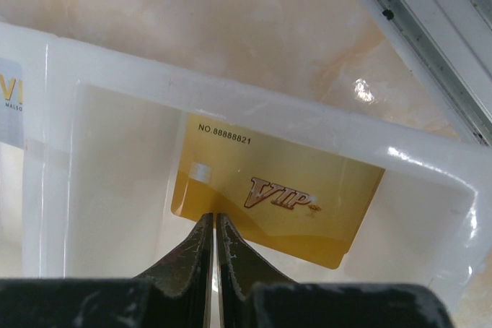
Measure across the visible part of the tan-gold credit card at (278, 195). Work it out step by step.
True size: about 8.7 cm
Edge pixels: (179, 166), (361, 219)
Apparent size = sqrt((361 - 179)^2 + (219 - 166)^2) = 190 px
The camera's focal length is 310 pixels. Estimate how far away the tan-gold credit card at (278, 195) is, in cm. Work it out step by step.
Depth = focal length * true size / apparent size = 310 * 8.7 / 190 = 14.2 cm
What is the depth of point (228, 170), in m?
0.146
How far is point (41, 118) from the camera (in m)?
0.094
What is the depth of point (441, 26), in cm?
14.0
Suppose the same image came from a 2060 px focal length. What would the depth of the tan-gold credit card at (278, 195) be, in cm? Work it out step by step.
Depth = focal length * true size / apparent size = 2060 * 8.7 / 190 = 94.3 cm
